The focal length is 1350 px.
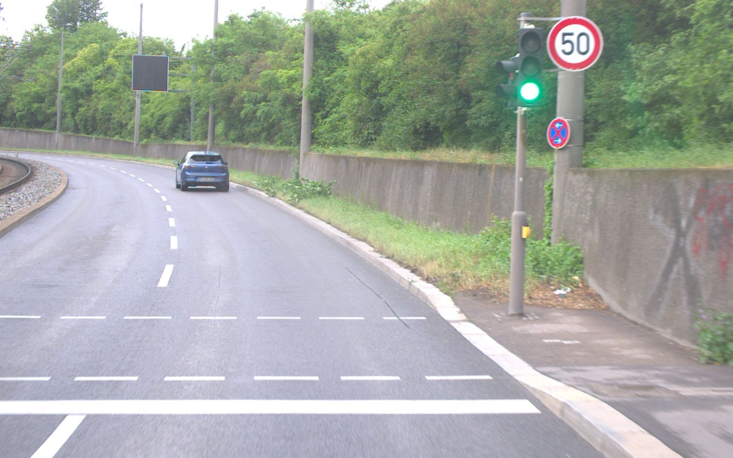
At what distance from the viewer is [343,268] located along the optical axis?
20797 millimetres

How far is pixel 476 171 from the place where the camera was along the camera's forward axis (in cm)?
2439

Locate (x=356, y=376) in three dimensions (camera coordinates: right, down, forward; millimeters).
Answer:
(-80, 1184, 10854)

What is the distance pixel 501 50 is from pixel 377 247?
411 cm

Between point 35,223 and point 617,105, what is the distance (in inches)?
568

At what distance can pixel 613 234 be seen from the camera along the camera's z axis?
16084mm

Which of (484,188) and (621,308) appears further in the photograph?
(484,188)

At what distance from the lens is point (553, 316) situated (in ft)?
49.1

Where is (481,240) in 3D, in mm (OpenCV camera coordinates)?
(1754, 173, 20619)

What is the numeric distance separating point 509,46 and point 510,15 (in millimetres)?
549

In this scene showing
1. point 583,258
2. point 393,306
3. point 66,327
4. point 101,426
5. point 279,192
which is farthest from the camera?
point 279,192

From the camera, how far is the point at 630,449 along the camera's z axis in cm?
760

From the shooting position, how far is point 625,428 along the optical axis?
8128 millimetres

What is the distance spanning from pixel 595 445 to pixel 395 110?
99.1ft

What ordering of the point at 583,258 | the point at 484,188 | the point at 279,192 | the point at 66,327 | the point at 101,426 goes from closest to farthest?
the point at 101,426 → the point at 66,327 → the point at 583,258 → the point at 484,188 → the point at 279,192

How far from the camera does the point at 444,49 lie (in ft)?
90.0

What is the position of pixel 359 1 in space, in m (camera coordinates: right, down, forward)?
(-0.28, -8.42, 50.15)

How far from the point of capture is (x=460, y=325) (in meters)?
14.4

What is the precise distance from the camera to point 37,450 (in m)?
7.88

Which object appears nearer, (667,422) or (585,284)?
(667,422)

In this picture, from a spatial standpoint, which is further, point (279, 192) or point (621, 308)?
point (279, 192)

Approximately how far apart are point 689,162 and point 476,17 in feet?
38.8

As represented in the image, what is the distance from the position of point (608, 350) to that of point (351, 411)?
395cm
